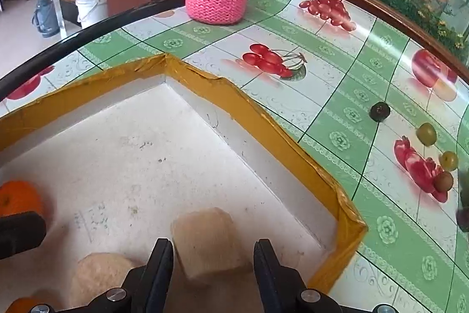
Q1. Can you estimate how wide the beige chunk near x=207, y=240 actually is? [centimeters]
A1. 2.9 centimeters

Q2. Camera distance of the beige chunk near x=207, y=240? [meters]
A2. 0.117 meters

